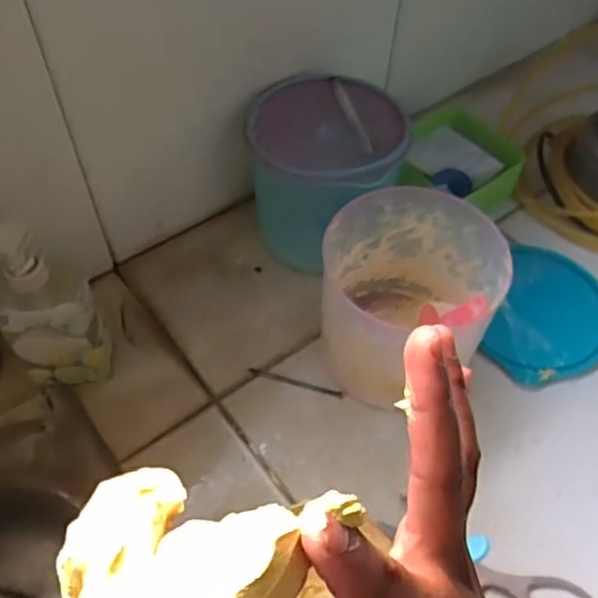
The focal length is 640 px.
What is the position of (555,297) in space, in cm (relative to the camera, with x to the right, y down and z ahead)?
(28.1, -0.1, 69.8)

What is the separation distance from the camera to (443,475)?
21.9 centimetres

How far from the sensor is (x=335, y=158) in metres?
0.624

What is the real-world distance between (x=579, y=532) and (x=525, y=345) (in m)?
0.190

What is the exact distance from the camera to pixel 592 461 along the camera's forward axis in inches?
23.93

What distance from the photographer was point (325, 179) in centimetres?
61.5

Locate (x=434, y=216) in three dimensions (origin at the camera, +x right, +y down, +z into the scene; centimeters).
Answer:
(13.2, -8.1, 62.2)

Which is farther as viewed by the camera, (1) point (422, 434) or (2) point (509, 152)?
(2) point (509, 152)

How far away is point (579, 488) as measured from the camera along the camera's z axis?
591 mm

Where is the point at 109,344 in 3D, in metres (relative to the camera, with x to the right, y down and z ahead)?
(-0.196, 0.047, 0.658)

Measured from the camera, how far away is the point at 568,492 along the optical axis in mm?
588

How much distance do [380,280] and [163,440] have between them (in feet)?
0.932

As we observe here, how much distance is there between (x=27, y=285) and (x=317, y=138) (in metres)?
0.306

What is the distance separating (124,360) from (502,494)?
1.283ft

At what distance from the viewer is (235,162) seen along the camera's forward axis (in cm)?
75.5

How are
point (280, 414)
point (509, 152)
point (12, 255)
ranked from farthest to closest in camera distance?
point (509, 152) → point (280, 414) → point (12, 255)

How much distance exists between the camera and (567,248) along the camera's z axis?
771 millimetres

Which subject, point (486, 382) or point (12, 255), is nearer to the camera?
point (12, 255)

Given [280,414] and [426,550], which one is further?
[280,414]

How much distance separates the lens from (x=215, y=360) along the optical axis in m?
0.659

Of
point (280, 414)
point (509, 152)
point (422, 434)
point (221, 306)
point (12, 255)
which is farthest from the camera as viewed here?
point (509, 152)

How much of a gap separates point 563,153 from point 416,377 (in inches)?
26.91

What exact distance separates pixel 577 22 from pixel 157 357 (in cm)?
80.4
